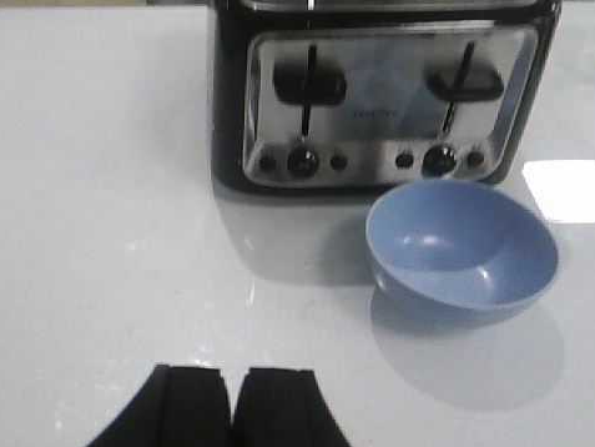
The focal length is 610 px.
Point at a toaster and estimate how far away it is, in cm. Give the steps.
Location: (341, 94)
Opposite edges: (213, 96), (534, 96)
Size in pixels = 534 - 213 = 321 px
True size ≈ 25.0 cm
Distance from the camera = focal length * true size / size in pixels = 610 * 25.0 / 321 = 47.5 cm
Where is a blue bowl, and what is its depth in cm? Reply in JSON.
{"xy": [460, 255], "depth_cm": 49.5}
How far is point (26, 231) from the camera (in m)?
0.529
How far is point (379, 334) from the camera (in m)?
0.454
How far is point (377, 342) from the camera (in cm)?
44.9
